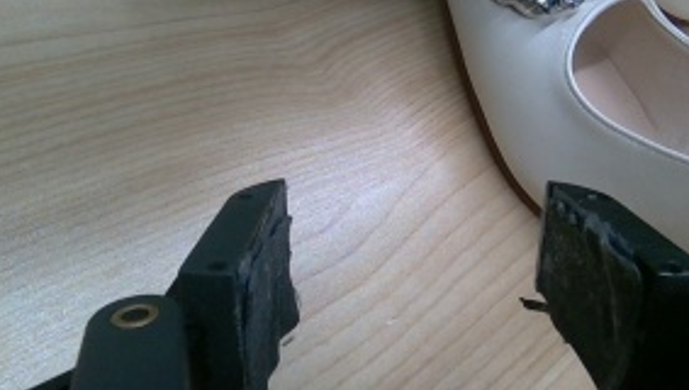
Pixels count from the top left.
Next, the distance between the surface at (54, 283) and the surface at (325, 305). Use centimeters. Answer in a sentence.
The distance of the surface at (54, 283) from the surface at (325, 305) is about 6.6 cm.

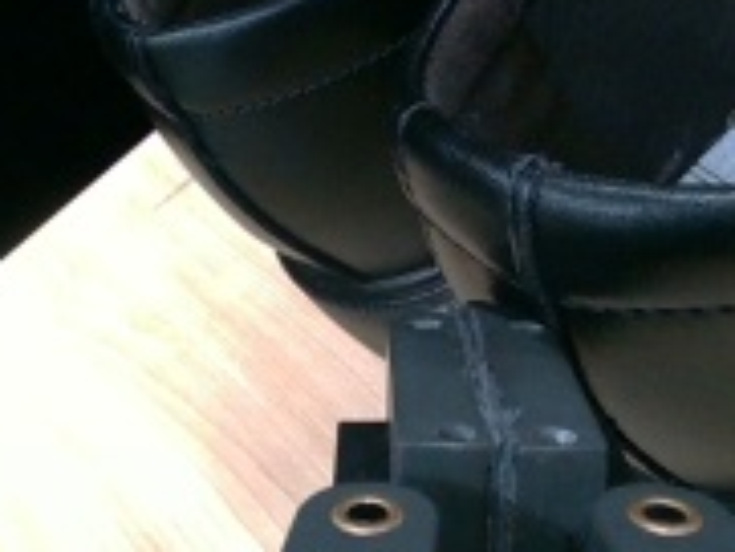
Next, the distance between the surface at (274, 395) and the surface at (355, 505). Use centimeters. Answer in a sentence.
The distance of the surface at (274, 395) from the surface at (355, 505) is about 28.8 cm.

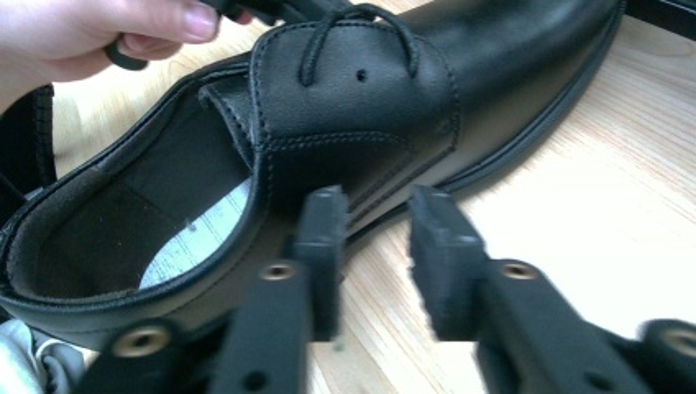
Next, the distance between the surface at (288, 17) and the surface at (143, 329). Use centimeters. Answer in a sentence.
The distance of the surface at (288, 17) from the surface at (143, 329) is about 15.2 cm.

